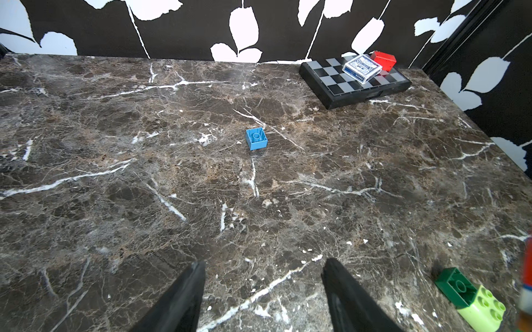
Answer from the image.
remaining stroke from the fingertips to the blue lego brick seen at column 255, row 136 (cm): 26.9
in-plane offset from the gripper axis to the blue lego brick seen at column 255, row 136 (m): left: 0.010, down: 0.031
